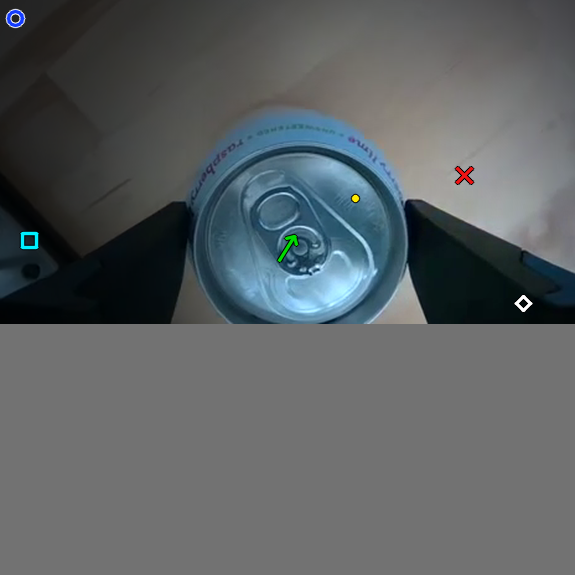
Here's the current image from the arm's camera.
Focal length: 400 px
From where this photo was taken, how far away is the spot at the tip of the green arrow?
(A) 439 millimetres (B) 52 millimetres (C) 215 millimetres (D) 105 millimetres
(D)
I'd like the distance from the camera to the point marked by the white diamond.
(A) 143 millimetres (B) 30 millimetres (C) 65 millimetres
(C)
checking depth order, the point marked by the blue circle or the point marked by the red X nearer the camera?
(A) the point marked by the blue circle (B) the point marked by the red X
(A)
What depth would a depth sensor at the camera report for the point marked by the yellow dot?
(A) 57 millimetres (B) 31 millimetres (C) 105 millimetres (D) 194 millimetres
(C)
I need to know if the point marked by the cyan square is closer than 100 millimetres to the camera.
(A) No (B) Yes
(A)
